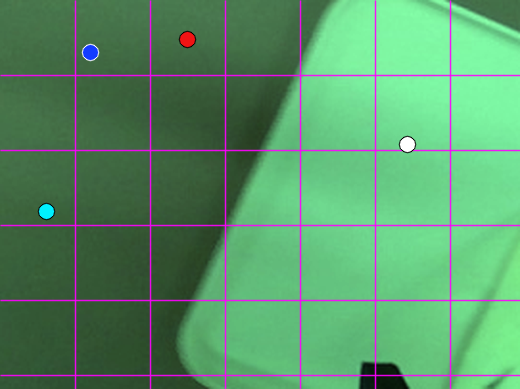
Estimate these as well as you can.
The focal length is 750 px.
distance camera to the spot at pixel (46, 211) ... 44.0 centimeters
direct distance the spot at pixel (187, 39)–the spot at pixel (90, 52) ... 5.5 centimeters
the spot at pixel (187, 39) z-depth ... 40.5 centimeters
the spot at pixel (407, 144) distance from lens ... 42.6 centimeters
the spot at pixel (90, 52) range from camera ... 40.6 centimeters
